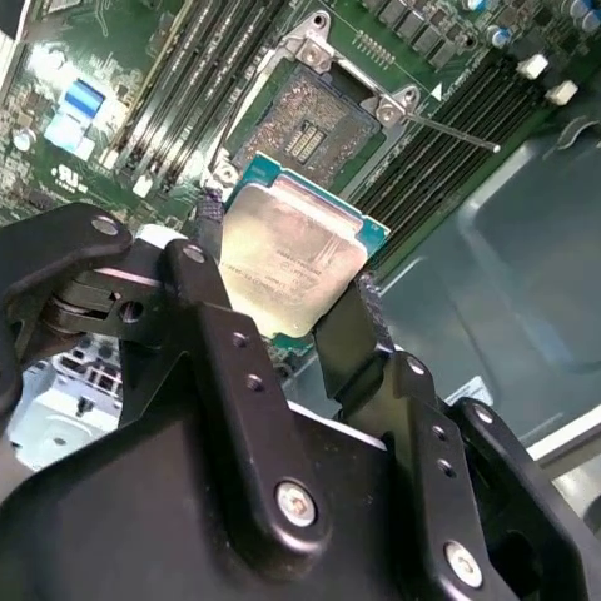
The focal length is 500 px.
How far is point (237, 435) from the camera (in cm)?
6.7
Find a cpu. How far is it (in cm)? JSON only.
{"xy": [296, 244], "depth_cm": 14.1}
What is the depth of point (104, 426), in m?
0.263
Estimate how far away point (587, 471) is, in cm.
30.7
